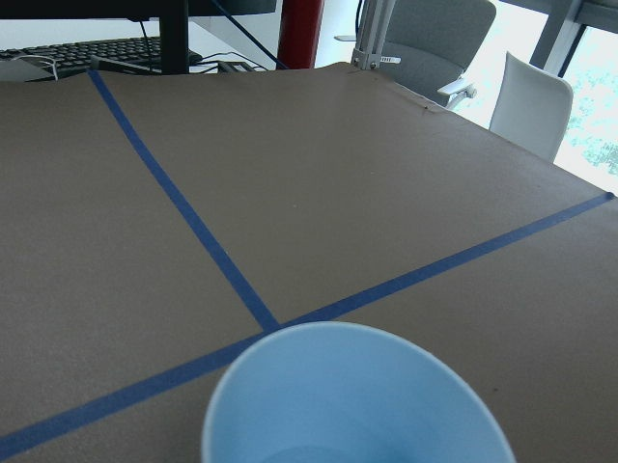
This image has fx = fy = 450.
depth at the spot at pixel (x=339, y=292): 10.9in.
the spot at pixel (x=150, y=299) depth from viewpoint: 9.8in.
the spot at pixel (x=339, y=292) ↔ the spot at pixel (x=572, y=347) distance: 5.6in.
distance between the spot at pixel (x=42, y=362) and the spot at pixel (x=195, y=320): 2.8in.
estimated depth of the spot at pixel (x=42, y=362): 8.1in.
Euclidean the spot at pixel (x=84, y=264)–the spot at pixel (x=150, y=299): 1.9in.
